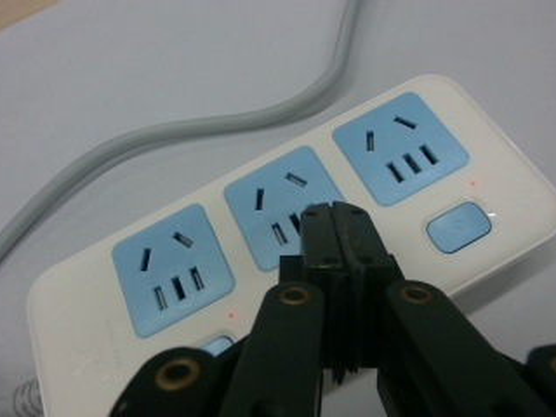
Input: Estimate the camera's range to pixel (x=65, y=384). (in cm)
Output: 11.5 cm.
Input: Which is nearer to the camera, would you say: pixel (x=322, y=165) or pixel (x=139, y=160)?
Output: Pixel (x=322, y=165).
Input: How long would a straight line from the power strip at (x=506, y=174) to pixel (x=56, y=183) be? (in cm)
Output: 18.4 cm.
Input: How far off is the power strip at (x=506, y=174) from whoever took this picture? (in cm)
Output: 11.4 cm.
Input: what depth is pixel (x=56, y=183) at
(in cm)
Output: 17.8 cm.
